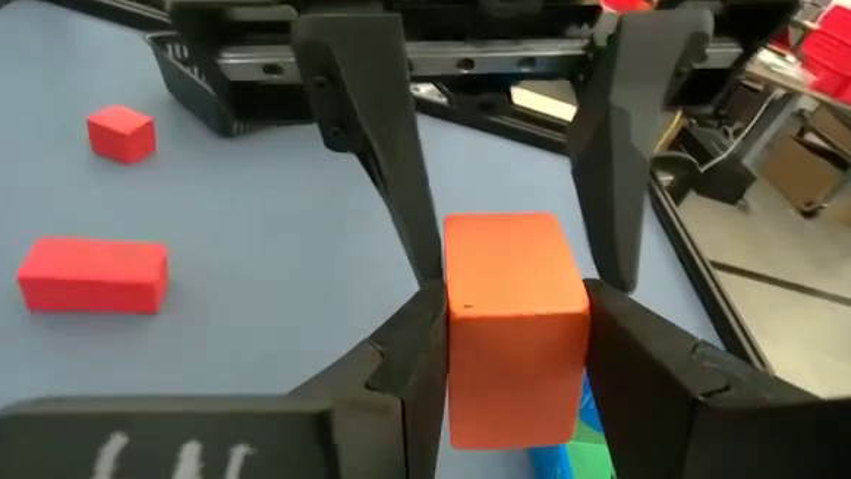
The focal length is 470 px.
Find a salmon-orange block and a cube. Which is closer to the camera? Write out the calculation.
Salmon-orange block: at (517, 298), depth ≈ 9.4 cm
Cube: at (120, 128), depth ≈ 34.0 cm
Depths: 9.4 < 34.0
Answer: salmon-orange block
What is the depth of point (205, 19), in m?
0.132
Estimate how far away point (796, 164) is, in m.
3.113
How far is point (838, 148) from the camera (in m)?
2.940
